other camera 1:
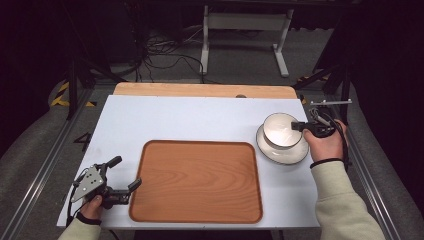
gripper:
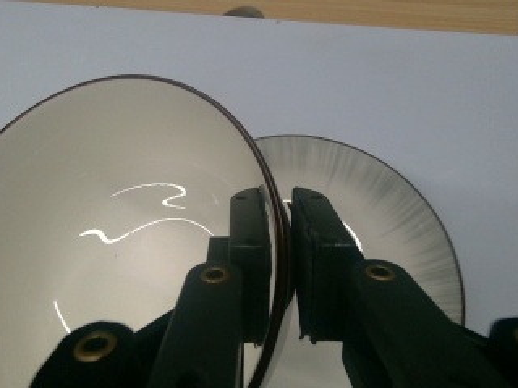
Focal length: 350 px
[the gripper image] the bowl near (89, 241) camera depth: 0.145 m.
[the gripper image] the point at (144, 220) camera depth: 0.143 m.
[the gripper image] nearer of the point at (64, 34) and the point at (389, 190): The point at (389, 190).
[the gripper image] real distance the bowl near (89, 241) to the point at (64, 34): 0.309 m.
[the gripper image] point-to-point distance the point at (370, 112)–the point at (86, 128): 0.204 m.
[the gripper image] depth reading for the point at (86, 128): 0.126 m.
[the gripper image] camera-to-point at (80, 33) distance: 0.352 m.
